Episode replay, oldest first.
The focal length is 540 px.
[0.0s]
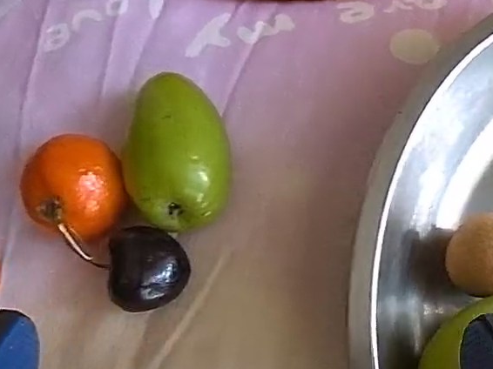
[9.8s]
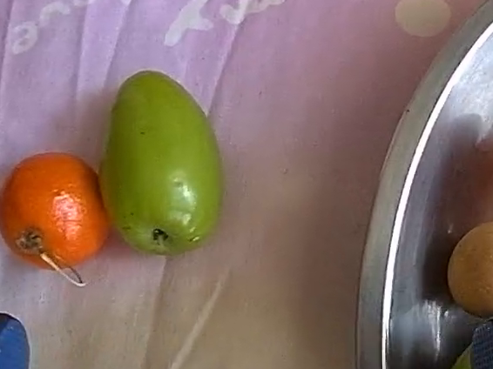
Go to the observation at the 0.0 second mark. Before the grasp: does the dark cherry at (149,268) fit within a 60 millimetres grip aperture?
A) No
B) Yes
B) Yes
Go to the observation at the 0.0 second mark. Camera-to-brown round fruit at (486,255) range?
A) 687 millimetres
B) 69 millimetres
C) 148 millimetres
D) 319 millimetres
C) 148 millimetres
